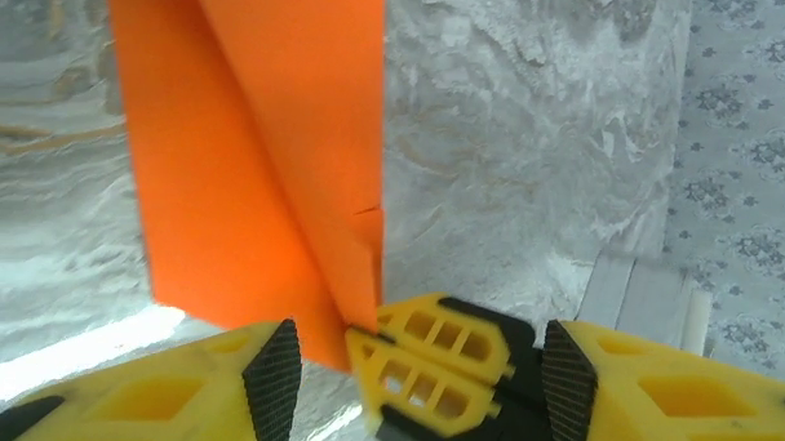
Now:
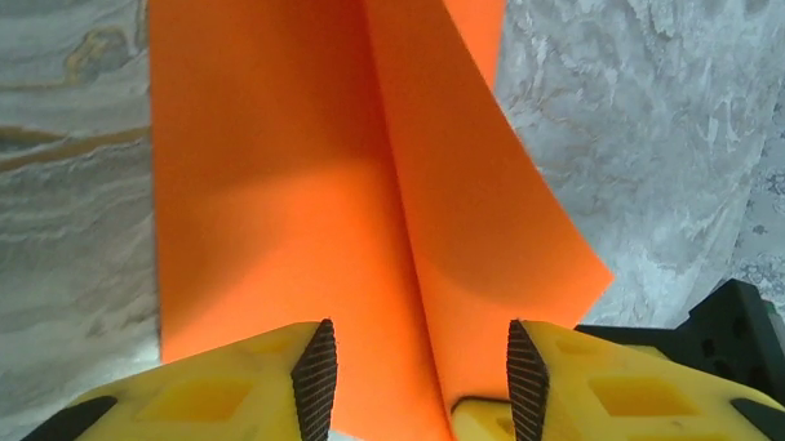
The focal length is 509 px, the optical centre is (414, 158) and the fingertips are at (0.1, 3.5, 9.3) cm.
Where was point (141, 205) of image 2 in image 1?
[102, 181]
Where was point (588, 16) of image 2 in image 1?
[453, 49]
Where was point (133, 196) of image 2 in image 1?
[97, 174]
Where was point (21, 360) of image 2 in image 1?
[22, 281]
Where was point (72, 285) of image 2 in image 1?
[56, 233]
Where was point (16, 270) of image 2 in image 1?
[20, 219]
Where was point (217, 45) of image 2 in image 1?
[151, 76]
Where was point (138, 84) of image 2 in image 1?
[99, 101]
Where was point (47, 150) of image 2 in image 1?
[40, 142]
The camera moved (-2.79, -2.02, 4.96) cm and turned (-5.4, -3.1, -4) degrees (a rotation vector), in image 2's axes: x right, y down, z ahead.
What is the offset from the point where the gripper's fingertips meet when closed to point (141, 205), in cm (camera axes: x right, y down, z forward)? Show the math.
Match in image 1: (102, 181)
Lens distortion: small
With the camera's turn undone = (102, 181) rotated by (5.4, 3.1, 4) degrees = (139, 113)
Disparity in y = 113 - 205 = -92 px
Pixels from centre = 113 - 158 = -45 px
Depth = (focal length * move down - pixels from centre * move ahead) / disparity = (509 * (-2.02) - (-45) * 4.96) / (-92) = (-1028.18 - (-223.2)) / (-92) = -804.98 / (-92) = 8.7 cm
Right of the camera = (x - centre x) * depth / focal length = (141 - 414) * 8.7 / 509 = -4.7 cm
Down from the camera = (y - centre y) * depth / focal length = (205 - 158) * 8.7 / 509 = 0.8 cm
Offset = (right, down, depth) - fingertips = (-4.7, 0.8, 8.7) - (0.1, 3.5, 9.3) = (-4.8, -2.7, -0.6) cm
If I closed now, would that point be between the fingertips? no
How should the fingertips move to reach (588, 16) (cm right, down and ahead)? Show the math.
Match in image 1: (453, 49)
Lens distortion: small
With the camera's turn undone = (453, 49) rotated by (5.4, 3.1, 4) degrees = (492, 1)
Disparity in x = 492 - 588 = -96 px
Pixels from centre = 492 - 414 = 78 px
Depth = (focal length * move right - pixels from centre * move ahead) / disparity = (509 * (-2.79) - 78 * 4.96) / (-96) = (-1420.11 - 386.88) / (-96) = -1806.99 / (-96) = 18.8 cm
Right of the camera = (x - centre x) * depth / focal length = (588 - 414) * 18.8 / 509 = 6.4 cm
Down from the camera = (y - centre y) * depth / focal length = (16 - 158) * 18.8 / 509 = -5.2 cm
Offset = (right, down, depth) - fingertips = (6.4, -5.2, 18.8) - (0.1, 3.5, 9.3) = (6.3, -8.7, 9.5) cm
If I closed now, would that point be between the fingertips? no
